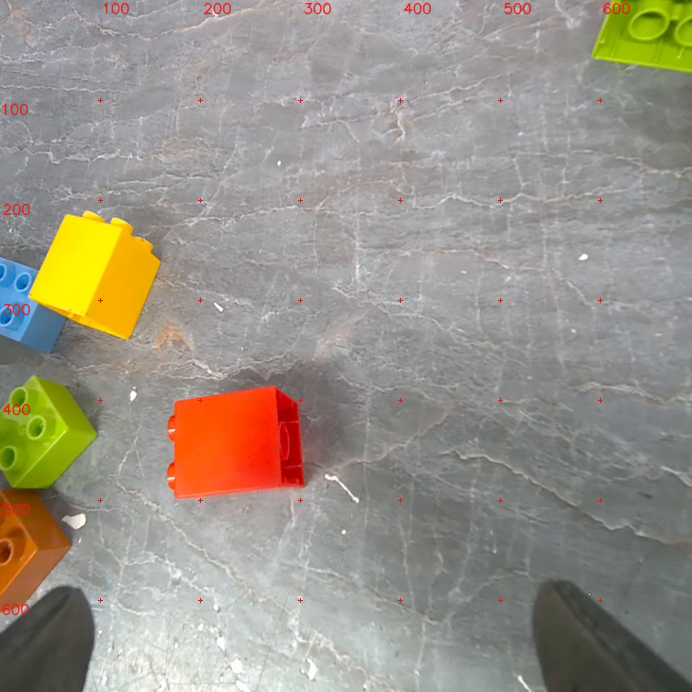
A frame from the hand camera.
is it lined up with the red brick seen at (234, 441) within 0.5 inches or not no
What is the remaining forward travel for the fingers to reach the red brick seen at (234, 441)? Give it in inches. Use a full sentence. Looking down the gripper's axis, the fingertips are behind the red brick seen at (234, 441) by 2.6 inches.
